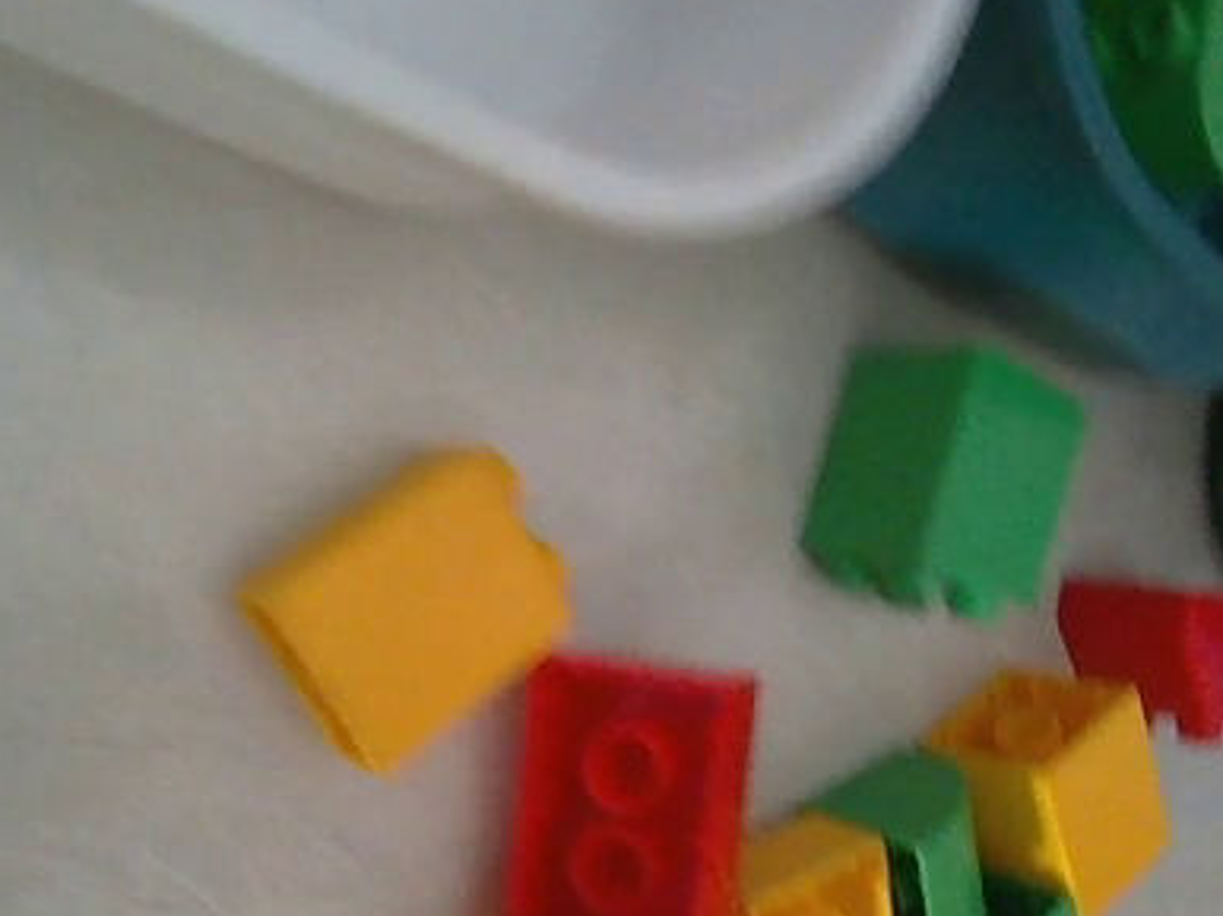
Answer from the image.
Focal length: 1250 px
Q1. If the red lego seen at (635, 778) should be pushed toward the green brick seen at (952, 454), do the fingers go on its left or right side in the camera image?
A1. left

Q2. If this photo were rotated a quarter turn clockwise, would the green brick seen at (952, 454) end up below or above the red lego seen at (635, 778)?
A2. below

